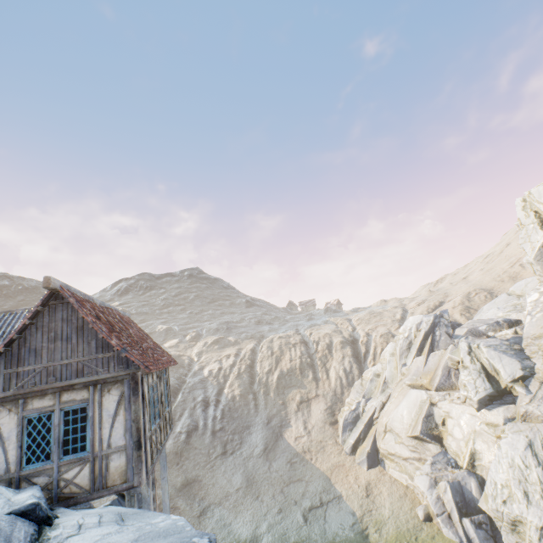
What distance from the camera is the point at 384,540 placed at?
16234mm

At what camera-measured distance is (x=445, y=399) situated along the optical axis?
21688mm

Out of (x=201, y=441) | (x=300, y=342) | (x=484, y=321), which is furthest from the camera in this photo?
(x=300, y=342)

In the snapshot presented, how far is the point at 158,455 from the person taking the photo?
30.9ft

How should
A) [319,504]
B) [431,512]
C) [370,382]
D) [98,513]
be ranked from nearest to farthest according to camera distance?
[98,513] → [431,512] → [319,504] → [370,382]

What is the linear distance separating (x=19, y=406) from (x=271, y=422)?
91.6ft

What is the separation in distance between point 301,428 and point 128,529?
2728 cm

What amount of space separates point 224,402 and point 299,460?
12.5 meters

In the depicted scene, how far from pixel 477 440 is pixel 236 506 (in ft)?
60.2

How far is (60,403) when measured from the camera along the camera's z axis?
305 inches

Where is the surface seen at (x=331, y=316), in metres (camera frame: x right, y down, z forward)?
(15.81, 11.77, 71.75)

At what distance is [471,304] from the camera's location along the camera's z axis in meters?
40.1

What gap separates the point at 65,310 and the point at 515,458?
2280cm

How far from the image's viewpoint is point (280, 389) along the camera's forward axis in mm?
36344

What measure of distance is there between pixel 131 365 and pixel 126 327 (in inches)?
161

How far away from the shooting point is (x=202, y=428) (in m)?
30.5

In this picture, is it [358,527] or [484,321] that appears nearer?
[358,527]

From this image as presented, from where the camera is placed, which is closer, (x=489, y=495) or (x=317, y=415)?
(x=489, y=495)

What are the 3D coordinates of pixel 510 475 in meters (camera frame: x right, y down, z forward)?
(12.84, 10.97, 14.60)

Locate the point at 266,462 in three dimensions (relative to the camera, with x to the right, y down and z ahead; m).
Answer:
(-0.44, 17.94, 25.45)

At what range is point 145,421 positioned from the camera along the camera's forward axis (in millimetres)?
8281

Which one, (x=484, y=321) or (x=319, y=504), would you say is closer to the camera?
(x=319, y=504)

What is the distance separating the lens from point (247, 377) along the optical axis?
39.8m
